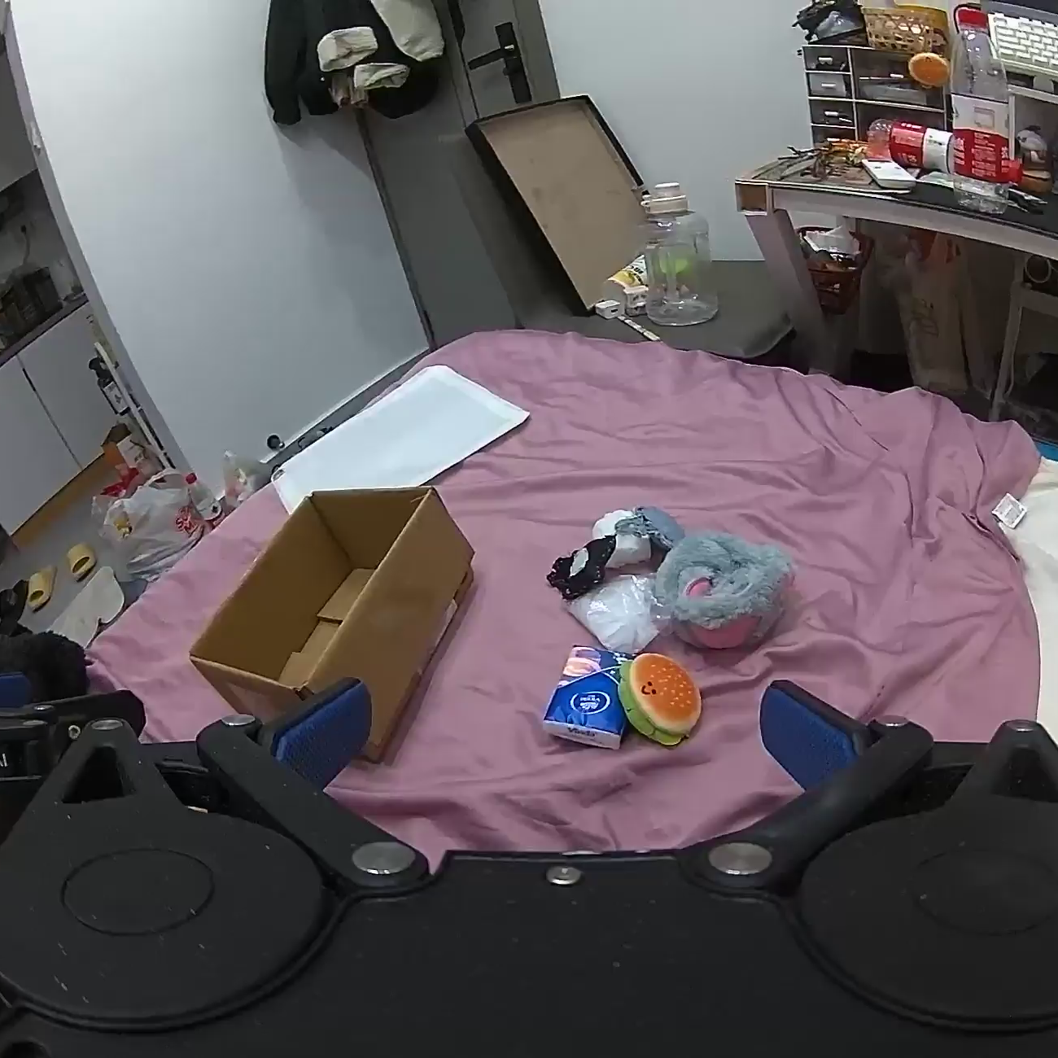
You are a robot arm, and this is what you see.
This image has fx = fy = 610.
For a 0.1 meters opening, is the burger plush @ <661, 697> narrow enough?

yes

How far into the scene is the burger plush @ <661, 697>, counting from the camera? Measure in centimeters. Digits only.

36.8

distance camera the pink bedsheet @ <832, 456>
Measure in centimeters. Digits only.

55.8

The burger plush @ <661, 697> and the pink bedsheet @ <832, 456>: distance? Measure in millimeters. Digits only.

332

